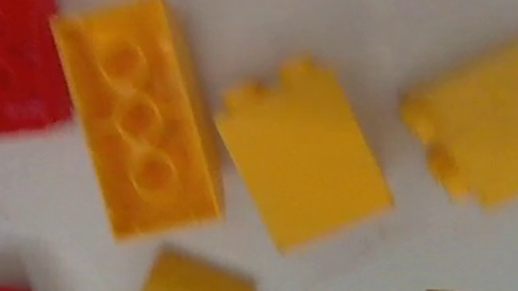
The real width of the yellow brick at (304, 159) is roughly 3.0 cm.
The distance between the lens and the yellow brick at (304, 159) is 15.3 cm.
